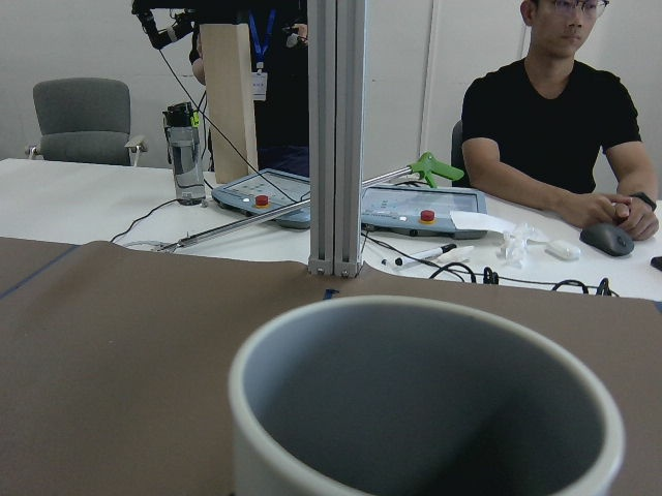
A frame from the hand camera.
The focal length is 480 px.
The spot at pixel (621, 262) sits 35.2 inches from the camera.
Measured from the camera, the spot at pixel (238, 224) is 37.7 inches away.
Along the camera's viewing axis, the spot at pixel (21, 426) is 16.0 inches out.
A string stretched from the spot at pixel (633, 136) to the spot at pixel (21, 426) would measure 55.9 inches.
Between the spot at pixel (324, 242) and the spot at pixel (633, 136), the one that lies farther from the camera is the spot at pixel (633, 136).
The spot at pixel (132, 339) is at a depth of 20.3 inches.
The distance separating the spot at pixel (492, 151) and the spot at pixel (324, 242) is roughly 32.5 inches.
